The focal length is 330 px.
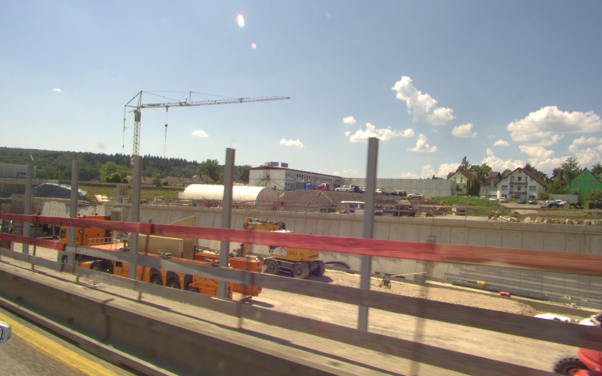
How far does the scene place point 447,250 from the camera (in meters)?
26.9

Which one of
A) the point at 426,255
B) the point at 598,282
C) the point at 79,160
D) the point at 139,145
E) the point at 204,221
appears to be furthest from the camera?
the point at 139,145

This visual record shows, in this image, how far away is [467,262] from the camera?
26.0 meters

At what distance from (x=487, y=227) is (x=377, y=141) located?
21903 millimetres

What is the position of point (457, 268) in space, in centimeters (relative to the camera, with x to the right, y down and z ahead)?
(1245, 615, 2624)

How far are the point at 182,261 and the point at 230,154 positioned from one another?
27.0 feet

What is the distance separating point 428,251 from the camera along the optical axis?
27644mm

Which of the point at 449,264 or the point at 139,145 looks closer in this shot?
the point at 449,264

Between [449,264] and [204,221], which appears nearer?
[449,264]

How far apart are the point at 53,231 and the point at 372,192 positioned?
148 feet

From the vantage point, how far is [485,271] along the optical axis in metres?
25.2

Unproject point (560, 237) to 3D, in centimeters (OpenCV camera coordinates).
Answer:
(1848, 341, 2338)

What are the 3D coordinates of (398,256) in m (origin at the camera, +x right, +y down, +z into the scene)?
(8.51, 5.76, 28.77)

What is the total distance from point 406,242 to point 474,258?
5434mm

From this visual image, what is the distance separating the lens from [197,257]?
19325 mm

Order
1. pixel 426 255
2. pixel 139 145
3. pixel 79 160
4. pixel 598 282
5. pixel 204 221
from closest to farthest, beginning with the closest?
pixel 79 160 < pixel 598 282 < pixel 426 255 < pixel 204 221 < pixel 139 145

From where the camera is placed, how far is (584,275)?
72.8 ft

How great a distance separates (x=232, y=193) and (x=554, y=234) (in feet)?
79.1

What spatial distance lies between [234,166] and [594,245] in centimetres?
2518

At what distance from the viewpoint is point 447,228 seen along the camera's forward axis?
2734 centimetres

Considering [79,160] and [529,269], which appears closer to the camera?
[79,160]

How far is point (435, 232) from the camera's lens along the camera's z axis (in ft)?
91.0

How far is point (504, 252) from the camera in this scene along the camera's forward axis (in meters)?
24.9
